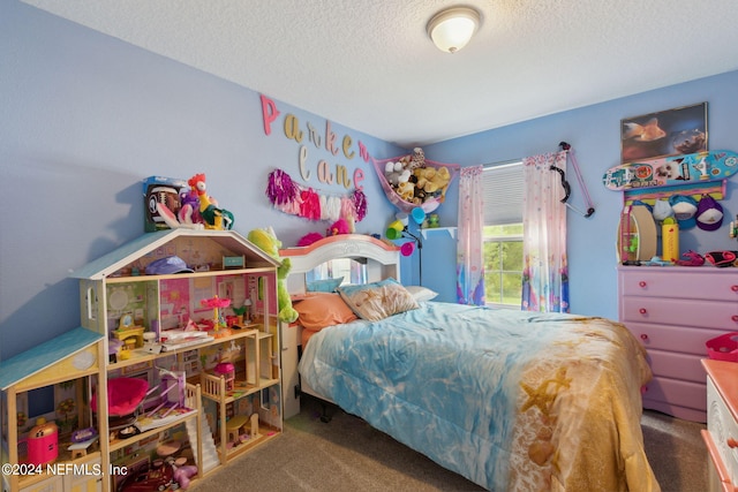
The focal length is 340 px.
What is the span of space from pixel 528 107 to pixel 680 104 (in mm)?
1109

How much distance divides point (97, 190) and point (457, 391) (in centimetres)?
218

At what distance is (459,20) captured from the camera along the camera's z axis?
177cm

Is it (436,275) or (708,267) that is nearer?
(708,267)

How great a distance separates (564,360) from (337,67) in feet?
7.19

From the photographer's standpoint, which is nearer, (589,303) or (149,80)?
(149,80)

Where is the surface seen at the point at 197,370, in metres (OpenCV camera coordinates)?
(-1.11, 0.80, 2.17)

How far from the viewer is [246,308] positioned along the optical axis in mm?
2396

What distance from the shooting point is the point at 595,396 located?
133 cm

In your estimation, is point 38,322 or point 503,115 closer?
point 38,322

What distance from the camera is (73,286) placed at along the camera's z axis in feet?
5.73

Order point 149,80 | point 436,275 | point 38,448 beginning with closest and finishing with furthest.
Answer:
point 38,448 < point 149,80 < point 436,275

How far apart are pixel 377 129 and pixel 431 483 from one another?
3015 mm

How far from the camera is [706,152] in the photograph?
2553 mm

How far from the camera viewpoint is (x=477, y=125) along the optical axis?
3.47 metres

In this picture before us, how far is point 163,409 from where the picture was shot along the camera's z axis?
183cm

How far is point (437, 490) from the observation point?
1.68 m

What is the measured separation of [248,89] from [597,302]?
11.4ft

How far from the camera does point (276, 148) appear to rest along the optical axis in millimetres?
2709

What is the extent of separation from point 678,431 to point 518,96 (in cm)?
266

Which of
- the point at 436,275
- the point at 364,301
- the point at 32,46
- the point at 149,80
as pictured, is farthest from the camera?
the point at 436,275

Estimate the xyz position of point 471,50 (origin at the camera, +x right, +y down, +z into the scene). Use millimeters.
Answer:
(646, -1242, 2129)

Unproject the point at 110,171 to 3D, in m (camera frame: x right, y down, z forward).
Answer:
(-1.44, -0.42, 1.87)
